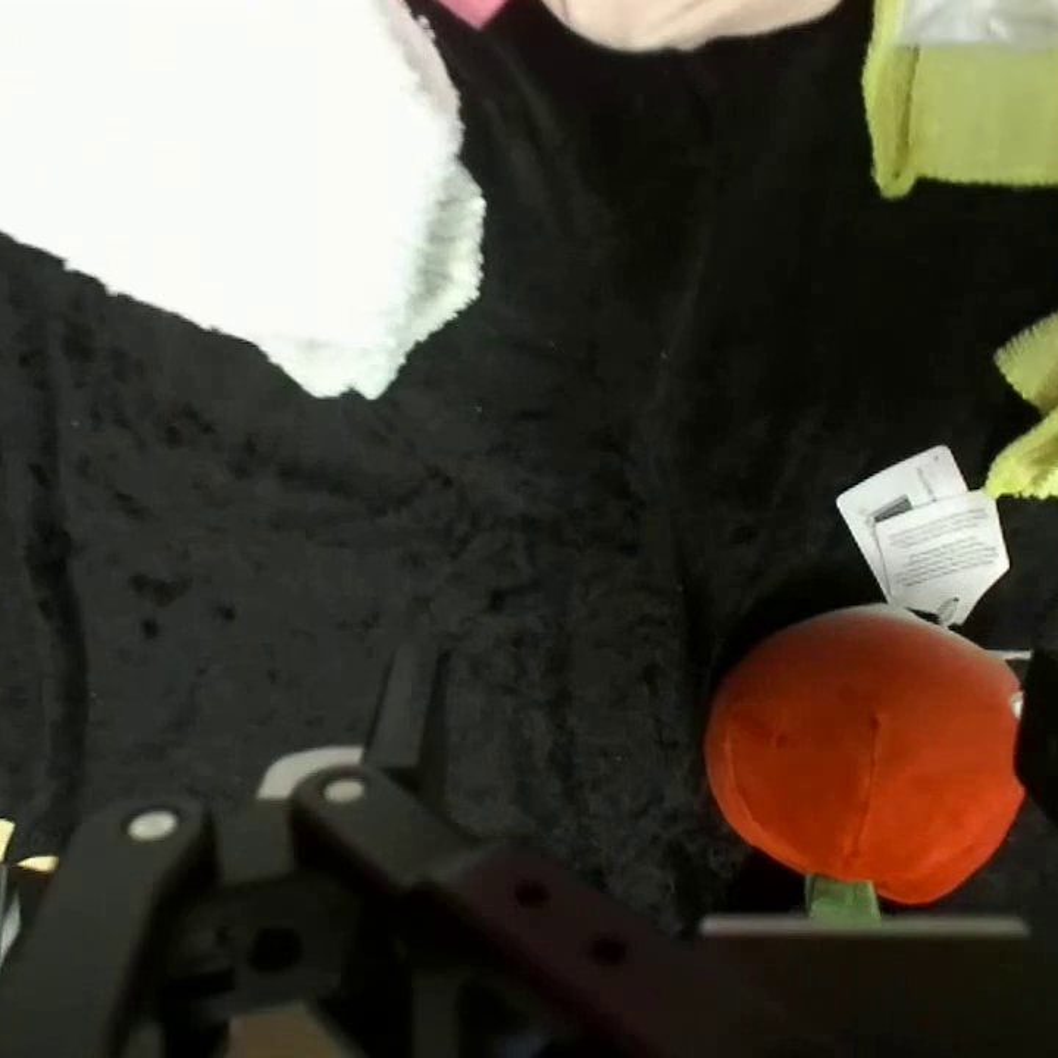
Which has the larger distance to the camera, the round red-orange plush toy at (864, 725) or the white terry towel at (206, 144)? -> the round red-orange plush toy
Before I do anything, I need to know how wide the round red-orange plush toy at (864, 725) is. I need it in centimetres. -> 7.6 cm
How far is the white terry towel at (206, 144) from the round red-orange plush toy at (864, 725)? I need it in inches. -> 7.5 in
